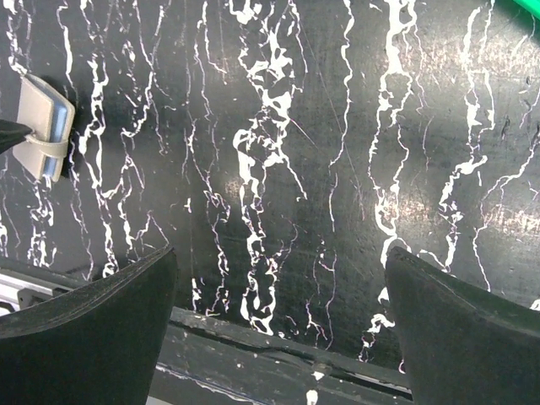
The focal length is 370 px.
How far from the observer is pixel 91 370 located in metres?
0.084

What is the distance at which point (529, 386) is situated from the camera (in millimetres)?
59

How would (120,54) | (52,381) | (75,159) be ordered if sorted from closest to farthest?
(52,381) → (120,54) → (75,159)

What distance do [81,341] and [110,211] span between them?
1.320ft

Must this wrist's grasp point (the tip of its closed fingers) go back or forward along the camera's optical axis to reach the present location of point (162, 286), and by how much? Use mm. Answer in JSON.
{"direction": "back", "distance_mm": 19}

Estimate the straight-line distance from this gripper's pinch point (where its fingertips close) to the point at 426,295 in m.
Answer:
0.061

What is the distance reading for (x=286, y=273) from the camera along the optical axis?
1.204 feet

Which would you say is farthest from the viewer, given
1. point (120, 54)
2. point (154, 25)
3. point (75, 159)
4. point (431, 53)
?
point (75, 159)

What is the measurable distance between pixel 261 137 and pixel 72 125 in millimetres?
249

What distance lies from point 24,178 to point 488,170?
55.4cm

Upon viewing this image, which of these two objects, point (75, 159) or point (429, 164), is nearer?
point (429, 164)

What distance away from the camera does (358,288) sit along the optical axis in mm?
338

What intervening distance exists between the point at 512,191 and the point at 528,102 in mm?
65

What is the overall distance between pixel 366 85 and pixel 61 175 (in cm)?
39.4

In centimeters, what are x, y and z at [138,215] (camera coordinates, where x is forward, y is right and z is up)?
(43.4, -15.3, -1.5)

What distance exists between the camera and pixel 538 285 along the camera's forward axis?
27.2 centimetres

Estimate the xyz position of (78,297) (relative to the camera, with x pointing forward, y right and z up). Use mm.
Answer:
(92, -47, -24)

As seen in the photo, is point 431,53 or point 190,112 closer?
point 431,53

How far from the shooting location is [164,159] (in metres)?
0.398

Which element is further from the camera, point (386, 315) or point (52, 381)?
point (386, 315)

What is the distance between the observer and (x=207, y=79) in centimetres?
35.3

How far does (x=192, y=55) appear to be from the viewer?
0.353 meters

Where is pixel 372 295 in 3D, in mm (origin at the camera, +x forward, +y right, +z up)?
(334, 95, -86)

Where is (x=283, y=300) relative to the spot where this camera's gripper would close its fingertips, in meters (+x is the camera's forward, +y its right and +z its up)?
(0.228, 0.010, -0.081)

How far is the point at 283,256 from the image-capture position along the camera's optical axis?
0.364 metres

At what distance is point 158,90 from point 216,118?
0.074 m

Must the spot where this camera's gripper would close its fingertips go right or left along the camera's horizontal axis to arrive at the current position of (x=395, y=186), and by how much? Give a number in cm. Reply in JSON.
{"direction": "right", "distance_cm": 10.1}
